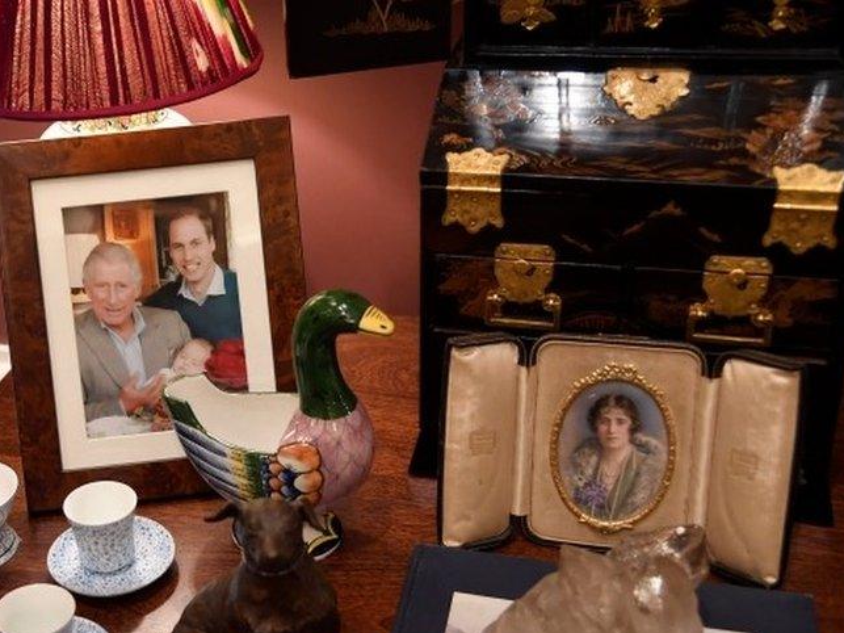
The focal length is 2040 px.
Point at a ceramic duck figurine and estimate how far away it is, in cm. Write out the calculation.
Position in the image: (286, 422)
Endpoints: (213, 487), (389, 319)
Span in the image = sqrt((389 - 213)^2 + (487 - 319)^2) = 243 px
Actual span: about 17.4 cm
Distance = focal length * actual span / span in the image = 2040 * 17.4 / 243 = 146.1 cm
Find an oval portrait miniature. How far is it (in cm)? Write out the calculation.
Position in the image: (612, 448)
Endpoints: (607, 531), (618, 365)
Span in the image = sqrt((618 - 607)^2 + (531 - 365)^2) = 166 px
Actual span: about 11.8 cm
Distance = focal length * actual span / span in the image = 2040 * 11.8 / 166 = 145.0 cm
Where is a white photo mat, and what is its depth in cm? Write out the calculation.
Position in the image: (63, 309)
Endpoints: (76, 469), (197, 164)
Span in the image = sqrt((197 - 76)^2 + (469 - 164)^2) = 328 px
Actual span: about 24.9 cm
Distance = focal length * actual span / span in the image = 2040 * 24.9 / 328 = 154.9 cm
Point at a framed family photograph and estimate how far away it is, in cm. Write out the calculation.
Position in the image: (142, 292)
Endpoints: (47, 508), (213, 126)
Span in the image = sqrt((213 - 47)^2 + (508 - 126)^2) = 417 px
Actual span: about 31.7 cm
Distance = focal length * actual span / span in the image = 2040 * 31.7 / 417 = 155.1 cm
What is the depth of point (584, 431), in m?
1.455
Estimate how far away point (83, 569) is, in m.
1.492
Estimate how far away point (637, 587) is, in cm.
134.5
